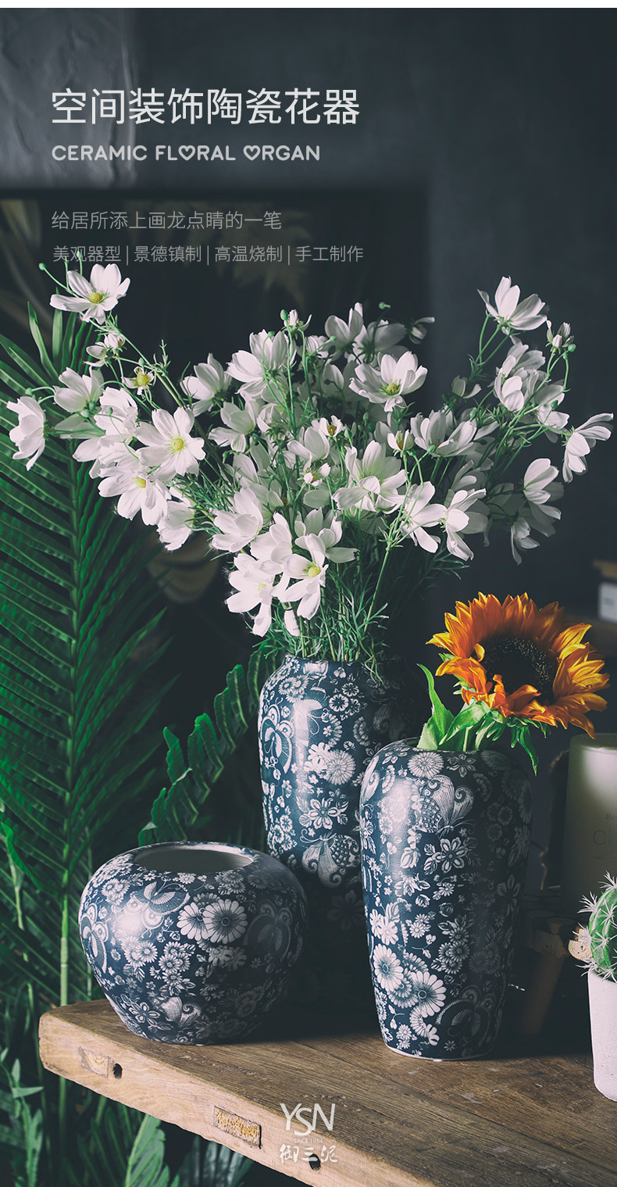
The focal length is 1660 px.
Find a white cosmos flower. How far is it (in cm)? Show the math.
Location: (254, 590)
Edges: (244, 552), (264, 634)
Size in pixels = √((264 - 244)² + (634 - 552)²) = 84 px
True size ≈ 6.3 cm
Distance = focal length × true size / size in pixels = 1660 × 6.3 / 84 = 124.5 cm
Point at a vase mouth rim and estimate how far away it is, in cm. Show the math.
Location: (192, 857)
Edges: (132, 857), (258, 855)
Size in pixels = √((258 - 132)² + (857 - 855)²) = 126 px
True size ≈ 10.2 cm
Distance = focal length × true size / size in pixels = 1660 × 10.2 / 126 = 134.4 cm
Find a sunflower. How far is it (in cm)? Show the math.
Location: (523, 660)
Edges: (445, 620), (604, 700)
Size in pixels = √((604 - 445)² + (700 - 620)²) = 178 px
True size ≈ 13.4 cm
Distance = focal length × true size / size in pixels = 1660 × 13.4 / 178 = 125.0 cm
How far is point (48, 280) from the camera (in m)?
1.836
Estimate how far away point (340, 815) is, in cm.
130.7
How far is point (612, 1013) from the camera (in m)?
1.179
